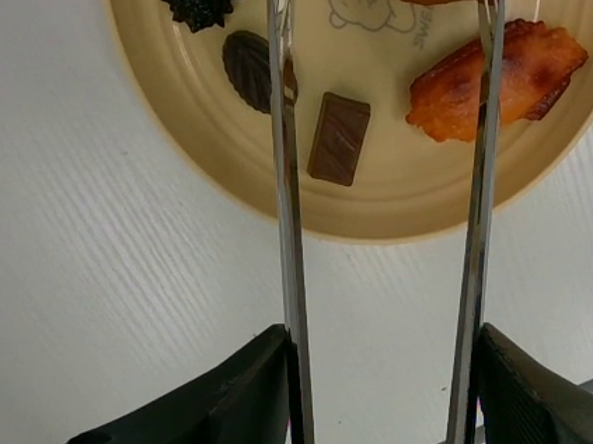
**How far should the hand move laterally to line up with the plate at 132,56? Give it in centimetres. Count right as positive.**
-9

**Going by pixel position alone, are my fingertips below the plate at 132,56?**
yes

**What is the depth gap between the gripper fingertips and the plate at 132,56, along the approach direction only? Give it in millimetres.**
108

